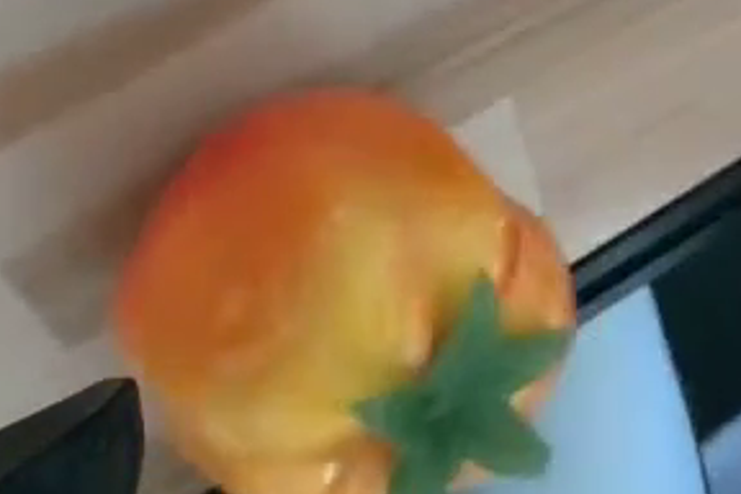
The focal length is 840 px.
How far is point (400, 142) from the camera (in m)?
0.133
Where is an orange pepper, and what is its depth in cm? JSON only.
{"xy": [307, 307], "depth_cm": 12.0}
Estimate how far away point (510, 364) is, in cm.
13.5
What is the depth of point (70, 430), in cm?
8.8
